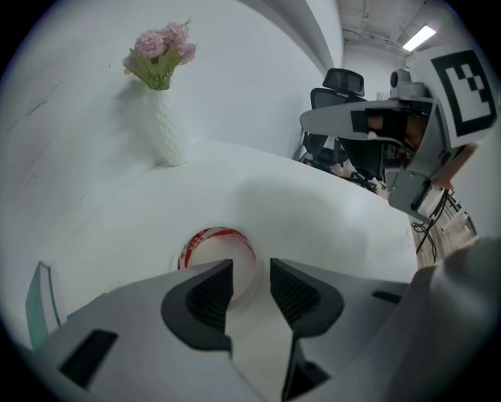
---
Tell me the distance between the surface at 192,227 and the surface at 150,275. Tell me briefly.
It's about 0.093 m.
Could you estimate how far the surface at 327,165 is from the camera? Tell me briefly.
Somewhere near 1.051 m.
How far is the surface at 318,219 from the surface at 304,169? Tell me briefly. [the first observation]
I'd say 0.135 m.
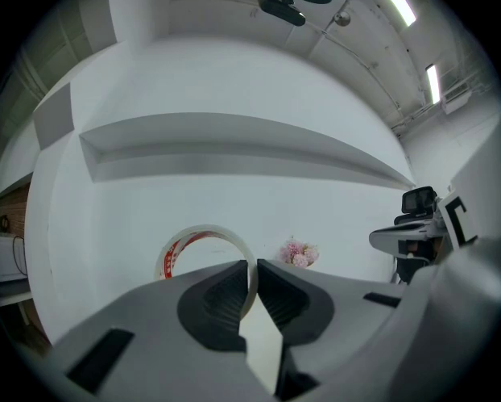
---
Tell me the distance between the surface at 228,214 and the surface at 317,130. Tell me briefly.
It comes to 0.490 m.
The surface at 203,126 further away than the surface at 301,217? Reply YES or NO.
NO.
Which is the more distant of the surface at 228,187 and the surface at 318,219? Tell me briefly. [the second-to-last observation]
The surface at 228,187, by depth.
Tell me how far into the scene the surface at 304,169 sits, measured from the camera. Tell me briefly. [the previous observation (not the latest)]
Roughly 0.266 m.
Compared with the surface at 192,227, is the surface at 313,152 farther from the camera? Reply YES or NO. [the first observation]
YES.
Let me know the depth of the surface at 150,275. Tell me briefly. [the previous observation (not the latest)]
0.120 m, roughly.
